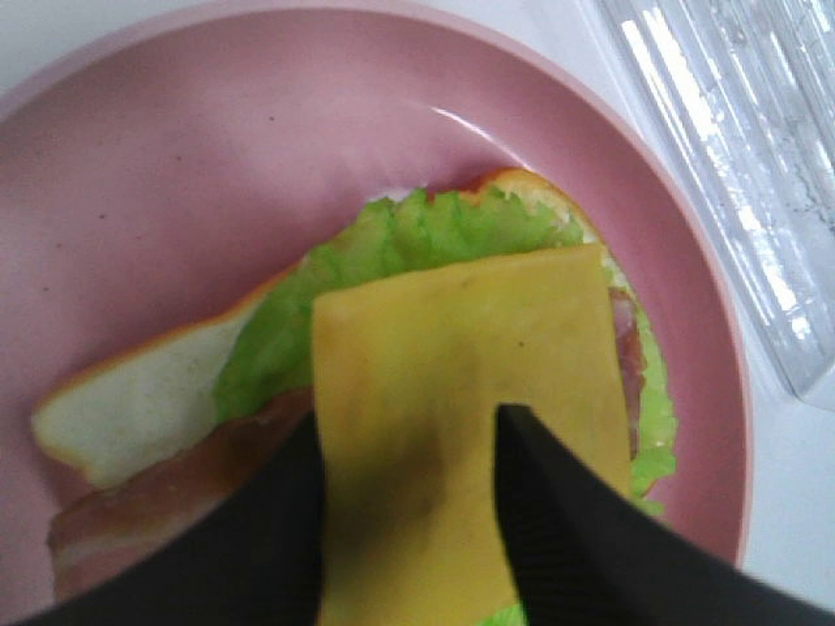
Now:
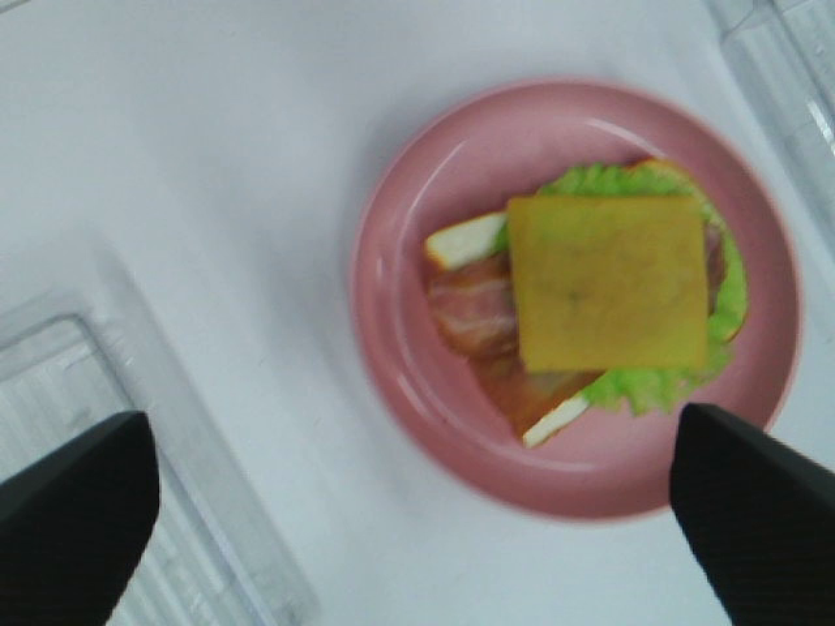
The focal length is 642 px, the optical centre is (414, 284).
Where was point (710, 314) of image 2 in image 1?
[632, 459]
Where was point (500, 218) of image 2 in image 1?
[224, 335]
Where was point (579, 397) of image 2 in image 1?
out of view
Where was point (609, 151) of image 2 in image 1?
[430, 160]
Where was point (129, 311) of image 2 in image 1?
out of view
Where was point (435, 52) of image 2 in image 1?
out of view
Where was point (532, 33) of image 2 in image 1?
out of view
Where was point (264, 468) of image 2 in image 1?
out of view
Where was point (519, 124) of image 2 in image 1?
[245, 108]
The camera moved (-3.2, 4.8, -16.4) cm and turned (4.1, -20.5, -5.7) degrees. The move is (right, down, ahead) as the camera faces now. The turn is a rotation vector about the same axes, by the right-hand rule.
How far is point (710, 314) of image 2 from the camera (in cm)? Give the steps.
Same point in image 1: (632, 459)
Lens distortion: small
Corrected for the turn = (632, 459) rotated by (-4.1, 20.5, 5.7) degrees = (921, 594)
Parallax in y = 594 - 314 = 280 px
Pixels from centre = 594 - 284 = 310 px
Depth = (focal length · move down - pixels from centre · move ahead) / parallax = (642 · 4.8 - 310 · (-16.4)) / 280 = (3081.6 - (-5084)) / 280 = 8165.6 / 280 = 29.2 cm
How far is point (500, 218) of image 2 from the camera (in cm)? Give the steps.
Same point in image 1: (224, 335)
Lens distortion: small
Corrected for the turn = (224, 335) rotated by (-4.1, 20.5, 5.7) degrees = (452, 372)
Parallax in y = 372 - 218 = 154 px
Pixels from centre = 372 - 284 = 88 px
Depth = (focal length · move down - pixels from centre · move ahead) / parallax = (642 · 4.8 - 88 · (-16.4)) / 154 = (3081.6 - (-1443.2)) / 154 = 4524.8 / 154 = 29.4 cm
